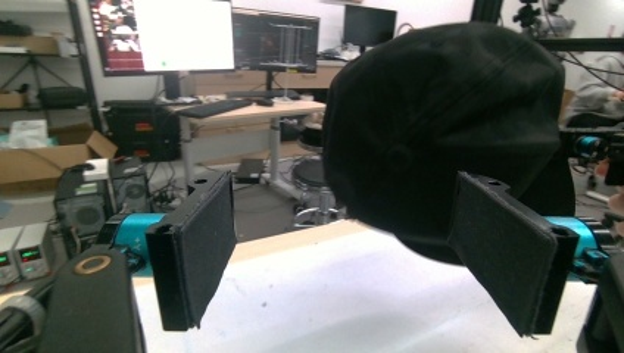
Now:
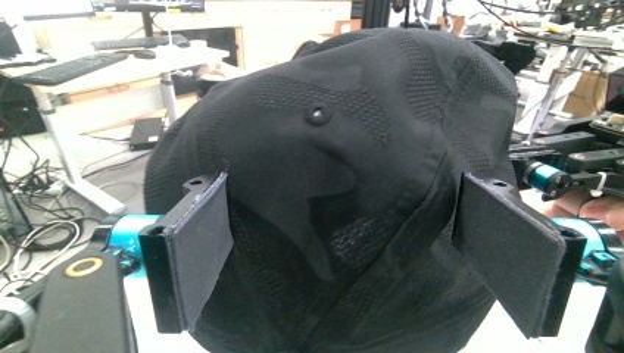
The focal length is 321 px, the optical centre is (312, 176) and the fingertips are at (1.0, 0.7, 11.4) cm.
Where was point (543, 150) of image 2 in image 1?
[592, 130]
